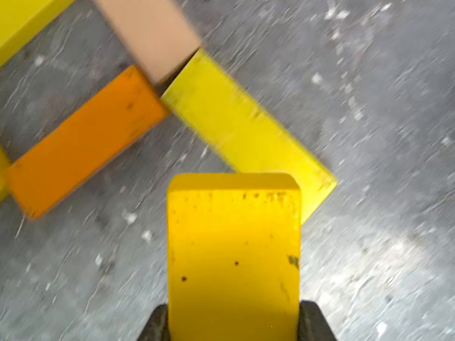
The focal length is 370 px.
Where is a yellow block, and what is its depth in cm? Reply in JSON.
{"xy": [235, 223], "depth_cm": 7.2}
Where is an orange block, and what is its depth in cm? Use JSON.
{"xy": [123, 110], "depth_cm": 17.7}
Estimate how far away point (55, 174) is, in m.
0.182
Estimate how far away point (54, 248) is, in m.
0.198
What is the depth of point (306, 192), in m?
0.169
